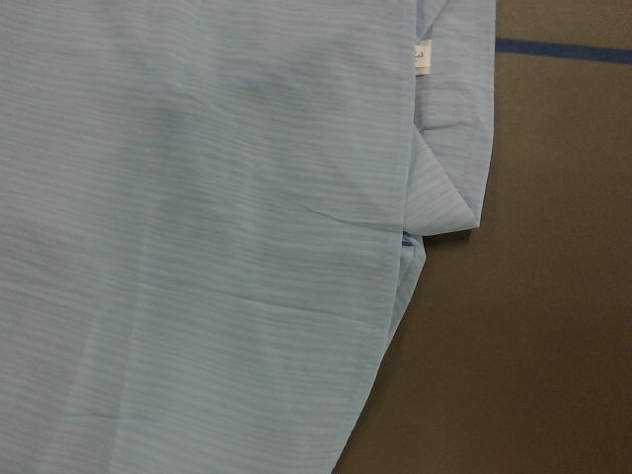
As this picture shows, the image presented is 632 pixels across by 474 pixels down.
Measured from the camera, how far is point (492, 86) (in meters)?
0.291

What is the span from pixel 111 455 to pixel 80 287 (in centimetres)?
10.1

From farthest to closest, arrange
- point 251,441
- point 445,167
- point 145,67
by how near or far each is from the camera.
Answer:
point 145,67 > point 445,167 > point 251,441

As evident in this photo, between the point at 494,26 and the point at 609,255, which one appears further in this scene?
the point at 494,26

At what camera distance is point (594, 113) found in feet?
0.935

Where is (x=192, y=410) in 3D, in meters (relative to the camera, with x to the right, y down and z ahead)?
(-0.073, 0.102, 0.267)

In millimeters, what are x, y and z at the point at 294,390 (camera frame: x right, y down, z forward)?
(-13, 90, 264)

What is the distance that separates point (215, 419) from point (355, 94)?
217 mm

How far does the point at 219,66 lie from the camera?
30.5 cm

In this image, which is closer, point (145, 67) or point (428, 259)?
point (428, 259)

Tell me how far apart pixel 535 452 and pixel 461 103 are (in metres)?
0.210

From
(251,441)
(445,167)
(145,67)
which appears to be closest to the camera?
(251,441)

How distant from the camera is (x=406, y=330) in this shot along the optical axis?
26.9 centimetres

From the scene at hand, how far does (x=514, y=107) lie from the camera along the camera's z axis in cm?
29.0

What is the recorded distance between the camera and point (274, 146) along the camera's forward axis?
0.294 m

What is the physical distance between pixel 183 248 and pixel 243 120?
91mm

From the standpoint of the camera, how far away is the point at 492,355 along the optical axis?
263 millimetres

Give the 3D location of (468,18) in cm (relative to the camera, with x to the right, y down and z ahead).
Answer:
(10.0, -14.4, 30.1)

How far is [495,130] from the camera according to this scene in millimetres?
288

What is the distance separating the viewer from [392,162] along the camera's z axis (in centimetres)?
28.4

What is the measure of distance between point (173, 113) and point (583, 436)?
0.312 metres

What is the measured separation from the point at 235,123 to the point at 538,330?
22.4 cm

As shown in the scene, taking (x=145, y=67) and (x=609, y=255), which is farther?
(x=145, y=67)
